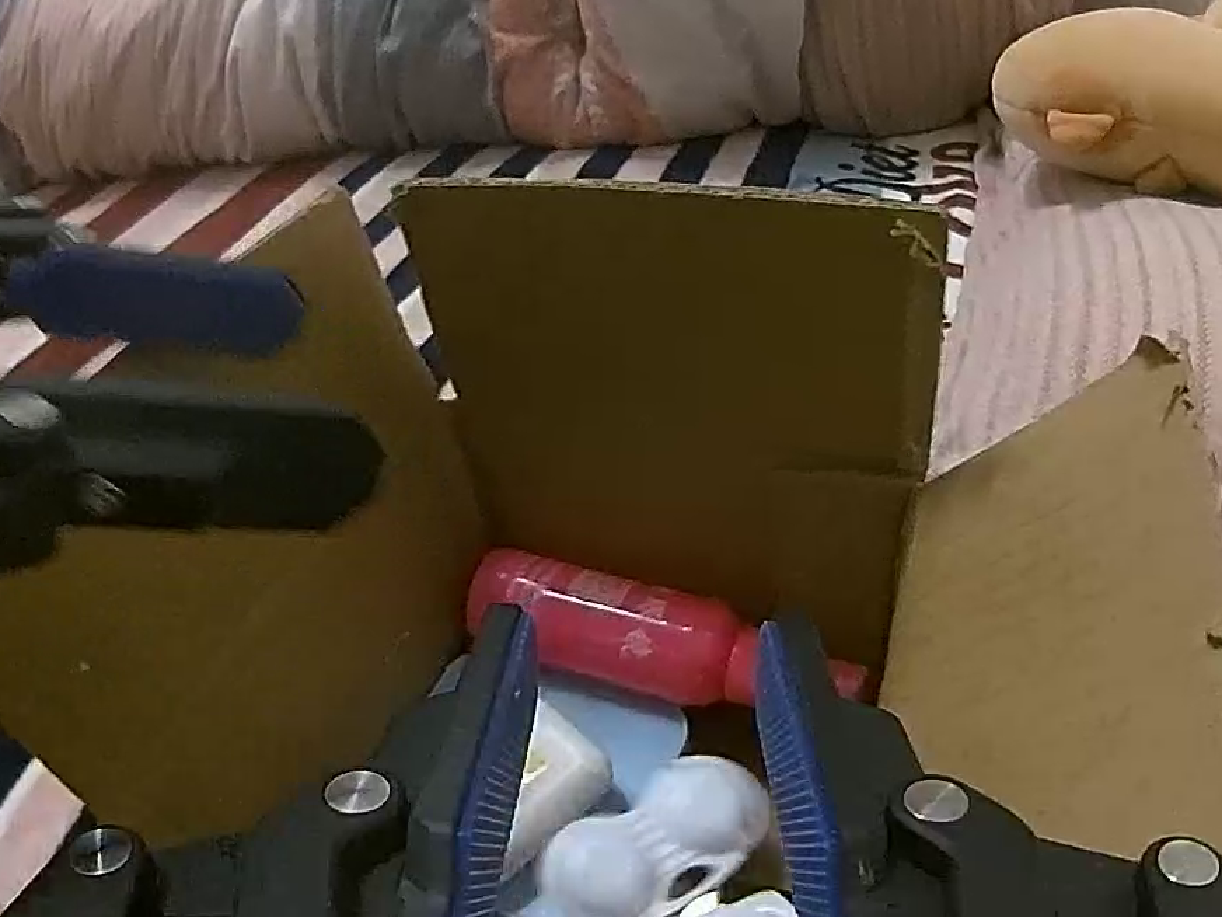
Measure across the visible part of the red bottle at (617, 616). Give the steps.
Real size ≈ 3.0 cm
Edge pixels: (602, 680), (626, 581)
Size in pixels = sqrt((626 - 602)^2 + (680 - 581)^2) = 102 px
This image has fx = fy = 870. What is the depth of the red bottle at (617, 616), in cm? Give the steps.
Depth = focal length * real size / size in pixels = 870 * 3.0 / 102 = 25.6 cm
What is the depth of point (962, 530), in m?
0.17
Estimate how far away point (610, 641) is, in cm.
24.0
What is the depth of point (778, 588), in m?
0.23
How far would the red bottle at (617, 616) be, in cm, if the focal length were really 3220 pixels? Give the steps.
Depth = focal length * real size / size in pixels = 3220 * 3.0 / 102 = 94.7 cm
